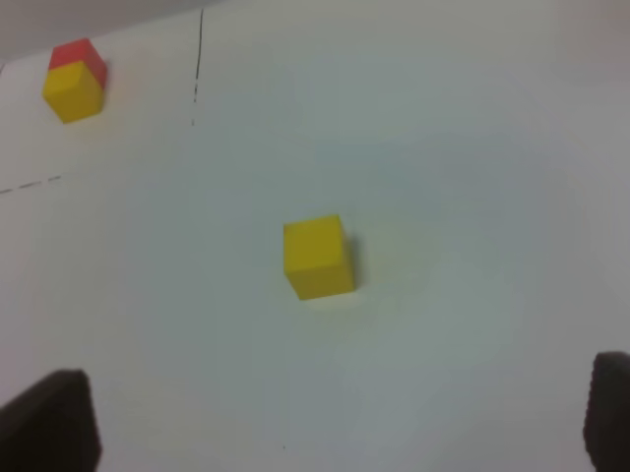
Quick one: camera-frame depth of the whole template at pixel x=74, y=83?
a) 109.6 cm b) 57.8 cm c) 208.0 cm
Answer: b)
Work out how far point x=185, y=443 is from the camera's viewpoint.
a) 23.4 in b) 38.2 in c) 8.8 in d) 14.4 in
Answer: d)
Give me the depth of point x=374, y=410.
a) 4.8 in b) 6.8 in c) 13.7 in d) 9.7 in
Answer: c)
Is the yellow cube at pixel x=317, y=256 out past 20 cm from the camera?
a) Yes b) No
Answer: a)
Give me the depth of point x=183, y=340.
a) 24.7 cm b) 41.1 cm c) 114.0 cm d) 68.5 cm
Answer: b)
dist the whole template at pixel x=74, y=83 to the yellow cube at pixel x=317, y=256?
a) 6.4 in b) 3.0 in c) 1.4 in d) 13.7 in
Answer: d)
